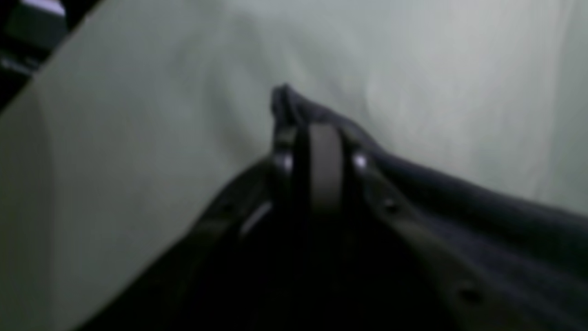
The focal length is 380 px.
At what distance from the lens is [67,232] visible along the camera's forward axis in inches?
9.01

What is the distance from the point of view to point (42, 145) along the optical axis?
0.846 ft

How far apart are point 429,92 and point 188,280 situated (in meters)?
0.220

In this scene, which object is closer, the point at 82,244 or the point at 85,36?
the point at 82,244

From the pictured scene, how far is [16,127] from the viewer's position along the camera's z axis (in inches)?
10.50

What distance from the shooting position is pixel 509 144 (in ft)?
0.727

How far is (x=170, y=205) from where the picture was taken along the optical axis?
228mm

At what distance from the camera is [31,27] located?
85.7cm

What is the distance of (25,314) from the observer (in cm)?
20.8

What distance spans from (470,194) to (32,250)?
0.822ft

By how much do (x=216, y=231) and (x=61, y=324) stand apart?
6.99 inches

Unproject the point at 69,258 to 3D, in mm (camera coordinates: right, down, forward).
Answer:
(-129, 54, 221)

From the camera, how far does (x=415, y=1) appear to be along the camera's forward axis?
0.286 m

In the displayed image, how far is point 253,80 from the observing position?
0.869ft

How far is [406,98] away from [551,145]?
3.58 inches

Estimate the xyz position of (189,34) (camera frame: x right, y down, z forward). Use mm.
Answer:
(-79, -100, 291)

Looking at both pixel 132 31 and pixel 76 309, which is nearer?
pixel 76 309

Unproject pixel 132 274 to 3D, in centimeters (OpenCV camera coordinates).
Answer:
(-9.0, 6.1, 21.2)

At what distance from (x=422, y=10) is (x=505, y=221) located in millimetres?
176

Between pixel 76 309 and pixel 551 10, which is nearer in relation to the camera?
pixel 76 309

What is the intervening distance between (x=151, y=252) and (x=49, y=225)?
2.76 inches
